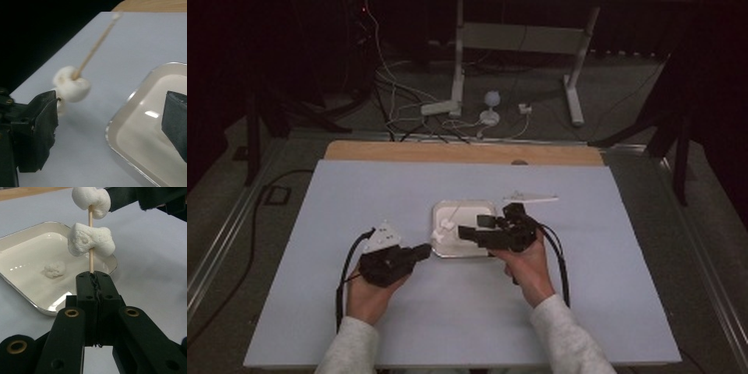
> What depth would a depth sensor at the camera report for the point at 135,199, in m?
0.185 metres
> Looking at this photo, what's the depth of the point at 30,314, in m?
0.185 metres
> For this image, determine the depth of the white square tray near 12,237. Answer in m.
0.246 metres
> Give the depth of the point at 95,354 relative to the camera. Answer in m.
0.175 metres
